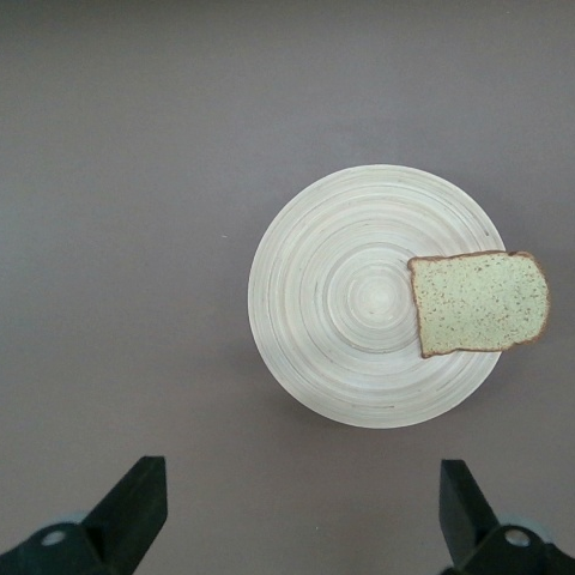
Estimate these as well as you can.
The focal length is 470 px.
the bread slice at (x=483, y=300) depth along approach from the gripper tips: 34 cm
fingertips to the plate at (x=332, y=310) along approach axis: 39 cm
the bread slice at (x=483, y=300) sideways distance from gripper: 17 cm to the right
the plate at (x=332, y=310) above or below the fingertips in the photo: above
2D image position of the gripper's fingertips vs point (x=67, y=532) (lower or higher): higher
